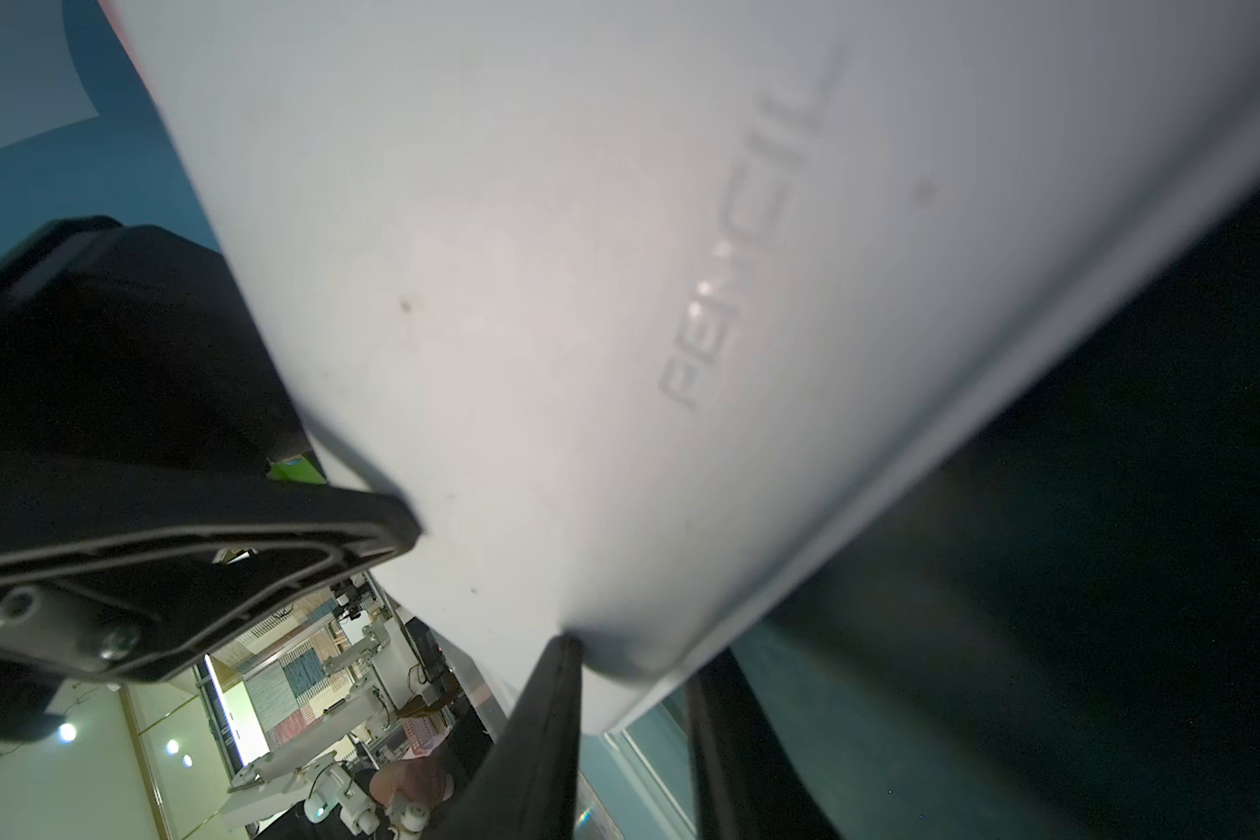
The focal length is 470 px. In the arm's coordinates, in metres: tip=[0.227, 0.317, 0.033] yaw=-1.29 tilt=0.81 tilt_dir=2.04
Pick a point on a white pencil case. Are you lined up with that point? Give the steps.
White pencil case: pixel (600, 290)
Where the gripper would land if it went straight down: (619, 669)
Error right in the image ≈ 0.002 m
Error up in the image ≈ 0.078 m
Image right, in the arm's axes = (cos(yaw), sin(yaw)) = (cos(-1.29), sin(-1.29)) = (0.277, -0.961)
Image up, in the arm's axes = (-sin(yaw), cos(yaw)) = (0.961, 0.277)
Move = error right × image right + error up × image up = 0.002 × (0.277, -0.961) + 0.078 × (0.961, 0.277) = (0.076, 0.020) m
Target = tip + move = (0.227, 0.317) + (0.076, 0.020) = (0.303, 0.337) m
Distance to move = √(0.076² + 0.020²) = 0.079 m
Lined up (within 0.02 m)? 0.079 ≥ 0.02, so no
